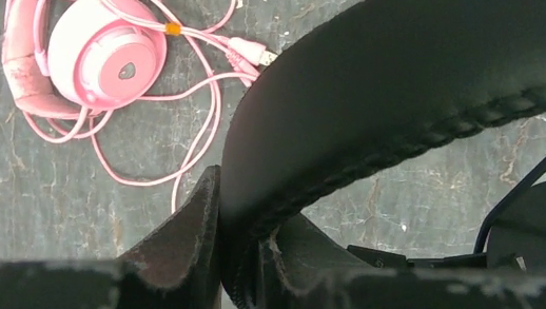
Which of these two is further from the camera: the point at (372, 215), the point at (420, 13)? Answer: the point at (372, 215)
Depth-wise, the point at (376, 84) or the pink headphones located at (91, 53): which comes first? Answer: the point at (376, 84)
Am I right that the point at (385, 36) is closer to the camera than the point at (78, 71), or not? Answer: yep
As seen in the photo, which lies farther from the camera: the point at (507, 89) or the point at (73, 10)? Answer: the point at (73, 10)
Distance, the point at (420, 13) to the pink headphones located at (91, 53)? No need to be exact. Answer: 0.33 m
